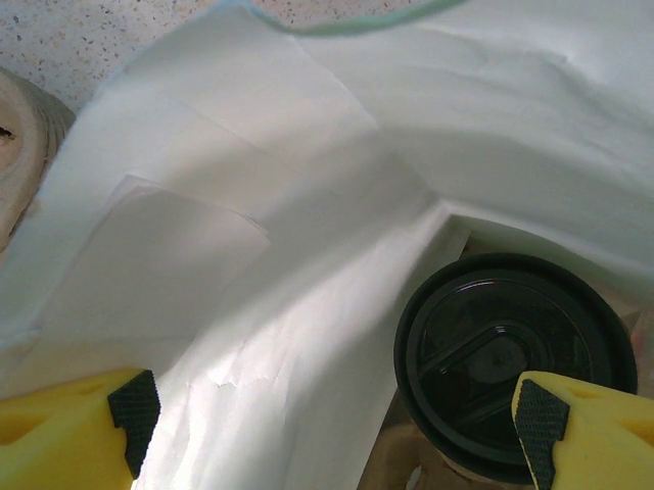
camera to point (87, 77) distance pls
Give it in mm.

261

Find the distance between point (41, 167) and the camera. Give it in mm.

188

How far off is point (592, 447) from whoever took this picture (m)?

0.066

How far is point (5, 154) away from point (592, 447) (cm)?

28.5

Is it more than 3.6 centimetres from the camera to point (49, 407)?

yes

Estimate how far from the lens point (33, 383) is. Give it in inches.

3.0

